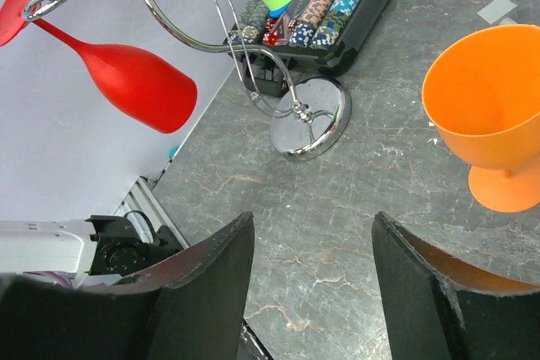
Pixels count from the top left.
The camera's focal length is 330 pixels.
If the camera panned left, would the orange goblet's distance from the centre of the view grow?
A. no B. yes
B. yes
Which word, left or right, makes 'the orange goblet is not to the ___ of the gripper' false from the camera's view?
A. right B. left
A. right
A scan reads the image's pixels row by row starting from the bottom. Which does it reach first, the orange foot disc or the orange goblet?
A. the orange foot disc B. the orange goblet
A. the orange foot disc
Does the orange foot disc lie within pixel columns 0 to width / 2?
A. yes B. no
B. no
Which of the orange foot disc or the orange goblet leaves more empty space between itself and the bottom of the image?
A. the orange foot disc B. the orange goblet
B. the orange goblet
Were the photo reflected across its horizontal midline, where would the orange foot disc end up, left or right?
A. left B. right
B. right
